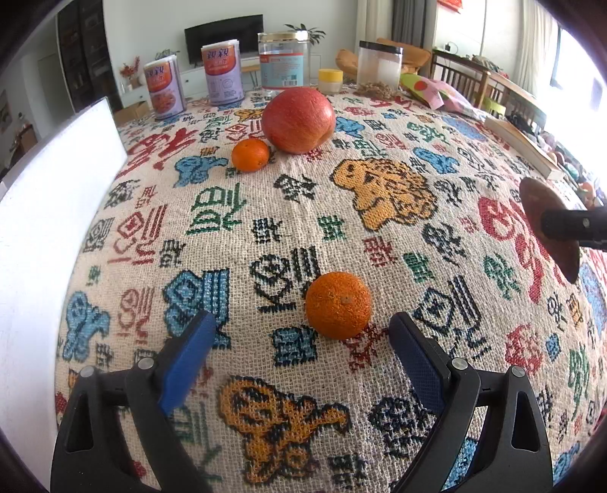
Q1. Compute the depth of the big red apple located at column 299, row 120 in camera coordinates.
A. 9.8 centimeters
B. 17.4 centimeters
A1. B

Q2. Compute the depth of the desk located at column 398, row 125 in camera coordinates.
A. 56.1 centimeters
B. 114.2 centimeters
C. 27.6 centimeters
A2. C

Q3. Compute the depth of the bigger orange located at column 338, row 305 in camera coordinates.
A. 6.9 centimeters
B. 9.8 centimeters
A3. B

